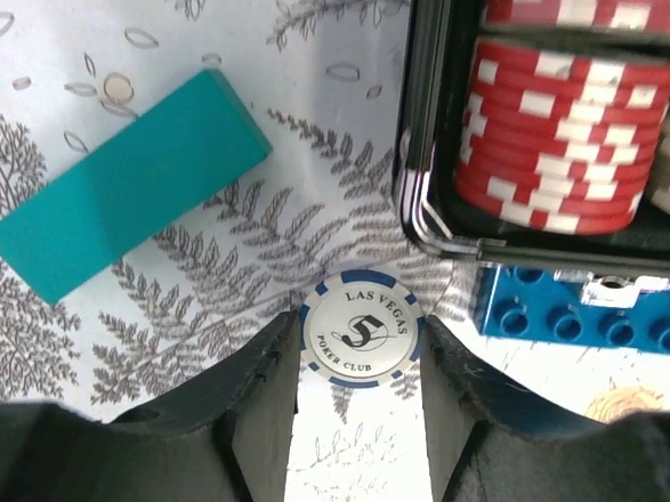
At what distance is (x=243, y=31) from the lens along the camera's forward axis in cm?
12.5

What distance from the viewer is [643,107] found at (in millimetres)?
84

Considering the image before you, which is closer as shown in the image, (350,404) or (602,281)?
(602,281)

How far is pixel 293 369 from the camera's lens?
4.96 inches

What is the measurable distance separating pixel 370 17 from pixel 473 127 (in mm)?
46

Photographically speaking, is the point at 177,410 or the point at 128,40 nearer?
the point at 177,410

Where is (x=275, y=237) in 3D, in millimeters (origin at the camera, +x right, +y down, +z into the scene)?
(-17, -4, 143)

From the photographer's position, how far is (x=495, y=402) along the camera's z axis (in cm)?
7.8

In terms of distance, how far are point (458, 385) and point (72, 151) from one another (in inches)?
4.62

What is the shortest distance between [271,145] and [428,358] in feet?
0.229

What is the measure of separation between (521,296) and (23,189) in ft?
0.468

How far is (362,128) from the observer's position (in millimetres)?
132

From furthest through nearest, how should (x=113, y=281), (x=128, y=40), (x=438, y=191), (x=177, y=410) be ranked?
(x=113, y=281) > (x=128, y=40) > (x=438, y=191) > (x=177, y=410)

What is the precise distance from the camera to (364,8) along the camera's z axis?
0.123m

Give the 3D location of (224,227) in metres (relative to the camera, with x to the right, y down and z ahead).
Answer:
(-0.031, -0.007, 0.143)

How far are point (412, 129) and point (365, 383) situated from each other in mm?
85

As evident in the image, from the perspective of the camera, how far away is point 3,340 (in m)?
0.157

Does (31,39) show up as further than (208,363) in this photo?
No

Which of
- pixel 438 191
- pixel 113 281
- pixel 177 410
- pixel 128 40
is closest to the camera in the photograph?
pixel 177 410

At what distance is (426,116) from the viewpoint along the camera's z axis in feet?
0.316

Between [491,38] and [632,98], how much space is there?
2.9 centimetres

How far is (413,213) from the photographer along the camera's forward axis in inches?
4.11

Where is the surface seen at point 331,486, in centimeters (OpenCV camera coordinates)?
(-0.1, 8.5, 17.4)
